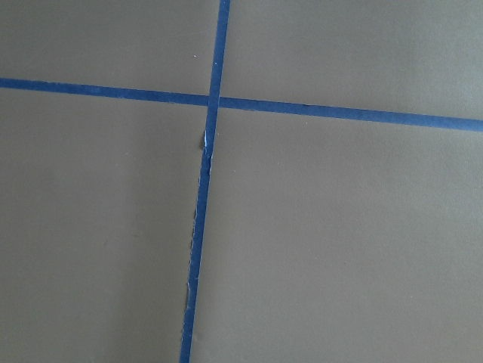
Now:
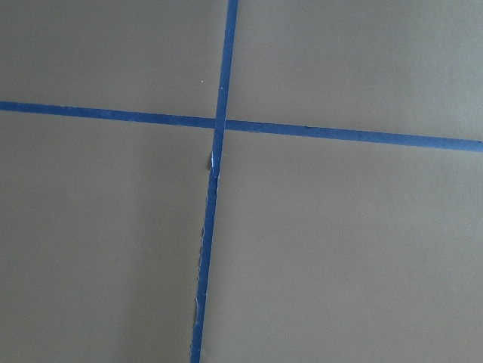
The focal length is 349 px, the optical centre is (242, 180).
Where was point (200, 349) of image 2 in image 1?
[192, 334]
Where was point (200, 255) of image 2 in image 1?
[192, 238]
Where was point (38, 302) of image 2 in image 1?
[25, 285]
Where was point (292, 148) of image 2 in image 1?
[289, 127]
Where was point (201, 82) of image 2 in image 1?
[194, 56]
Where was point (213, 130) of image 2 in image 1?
[206, 108]
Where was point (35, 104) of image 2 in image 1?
[20, 80]
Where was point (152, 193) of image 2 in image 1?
[143, 173]
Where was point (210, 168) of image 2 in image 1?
[203, 147]
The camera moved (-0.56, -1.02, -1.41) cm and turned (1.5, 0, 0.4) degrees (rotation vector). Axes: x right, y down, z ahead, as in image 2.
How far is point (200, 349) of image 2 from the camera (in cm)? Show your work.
Match in image 1: (192, 334)
Lens distortion: small
Corrected for the turn = (192, 334) rotated by (-1.5, 0, -0.4) degrees = (193, 345)
Parallax in x = 193 − 200 = -7 px, too small to triangulate
Estimated depth ≈ 35.4 cm
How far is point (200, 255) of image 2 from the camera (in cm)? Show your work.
Match in image 1: (192, 238)
Lens distortion: small
Corrected for the turn = (192, 238) rotated by (-1.5, 0, -0.4) degrees = (192, 248)
Parallax in x = 192 − 200 = -8 px, too small to triangulate
Estimated depth ≈ 35.5 cm
